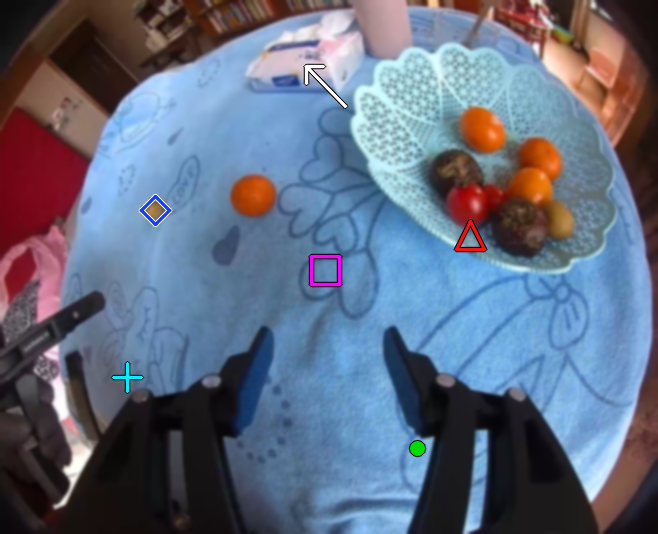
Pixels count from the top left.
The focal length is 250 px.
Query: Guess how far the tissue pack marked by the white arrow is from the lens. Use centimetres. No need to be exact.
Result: roughly 20 centimetres
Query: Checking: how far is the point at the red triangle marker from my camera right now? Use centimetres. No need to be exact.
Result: roughly 14 centimetres
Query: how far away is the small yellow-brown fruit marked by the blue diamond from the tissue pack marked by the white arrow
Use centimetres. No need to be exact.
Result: roughly 24 centimetres
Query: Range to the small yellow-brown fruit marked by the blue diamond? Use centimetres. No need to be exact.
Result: roughly 25 centimetres
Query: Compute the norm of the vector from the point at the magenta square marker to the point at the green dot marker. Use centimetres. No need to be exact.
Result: roughly 15 centimetres
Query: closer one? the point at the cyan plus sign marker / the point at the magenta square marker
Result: the point at the magenta square marker
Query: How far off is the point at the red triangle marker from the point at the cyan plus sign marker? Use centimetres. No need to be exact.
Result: roughly 38 centimetres
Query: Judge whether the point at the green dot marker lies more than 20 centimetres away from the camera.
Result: nope
